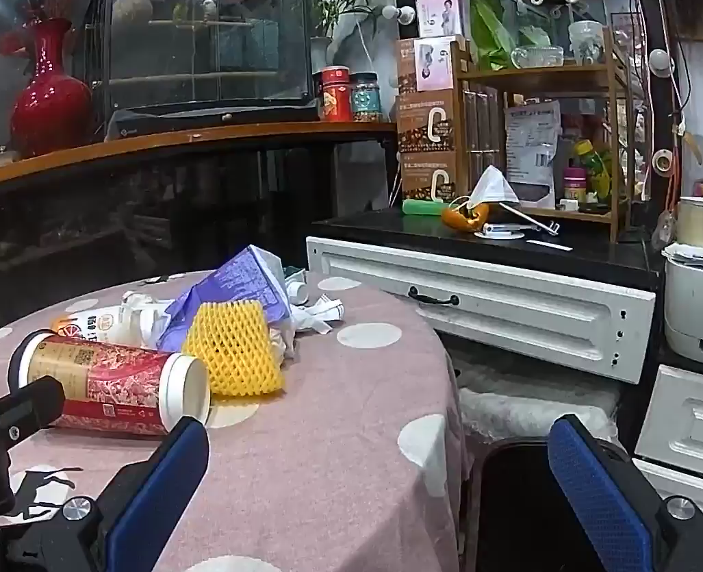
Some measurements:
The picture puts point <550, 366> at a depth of 77.7 cm.
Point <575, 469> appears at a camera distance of 8.4 cm.
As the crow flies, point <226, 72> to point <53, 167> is 54.7 cm.
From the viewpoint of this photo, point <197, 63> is 90.9 cm away.
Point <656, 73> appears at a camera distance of 61.1 cm.
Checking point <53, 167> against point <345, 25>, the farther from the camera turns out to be point <345, 25>.
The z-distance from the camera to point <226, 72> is 98.0 cm.
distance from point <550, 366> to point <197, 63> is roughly 108.6 cm
